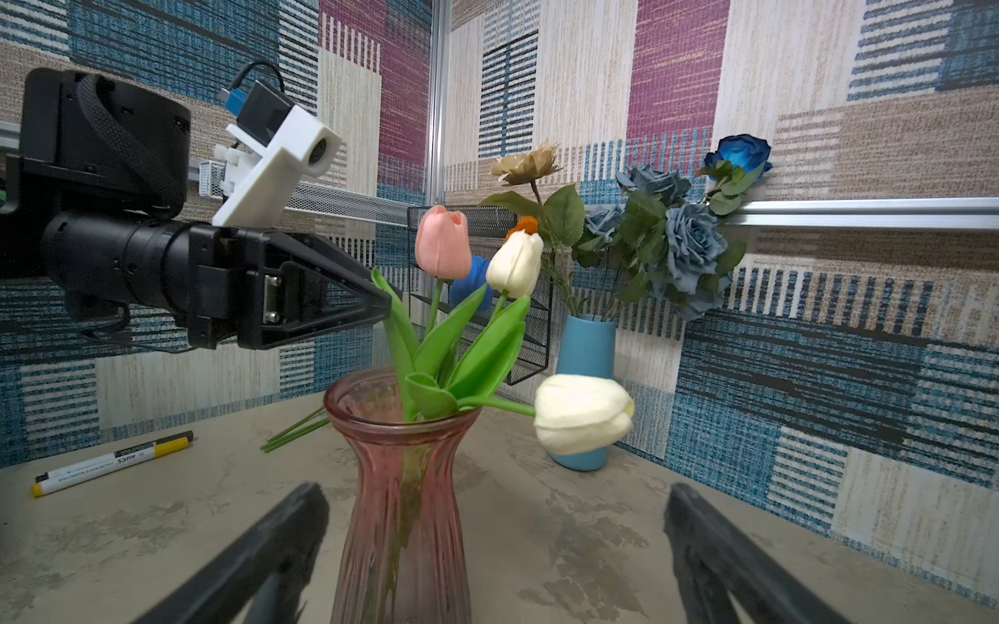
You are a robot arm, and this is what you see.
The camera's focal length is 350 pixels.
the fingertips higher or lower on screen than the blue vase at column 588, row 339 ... Lower
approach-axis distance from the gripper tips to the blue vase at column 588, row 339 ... 37 cm
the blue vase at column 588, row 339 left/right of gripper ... Right
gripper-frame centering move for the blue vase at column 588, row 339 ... Right: 14 cm; down: 18 cm
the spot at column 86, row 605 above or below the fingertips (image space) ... Below
